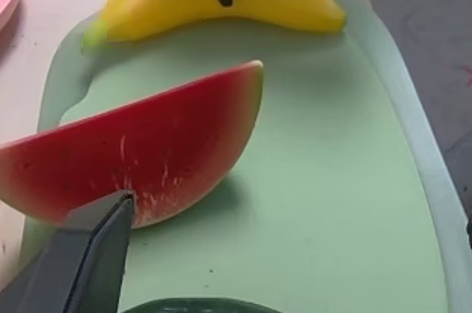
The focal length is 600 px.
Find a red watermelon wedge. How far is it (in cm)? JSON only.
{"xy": [166, 145], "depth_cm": 24.9}
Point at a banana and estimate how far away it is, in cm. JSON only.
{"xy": [159, 2], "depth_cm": 36.4}
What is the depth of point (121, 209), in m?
0.115
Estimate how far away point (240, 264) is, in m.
0.271
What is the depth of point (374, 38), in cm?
35.4
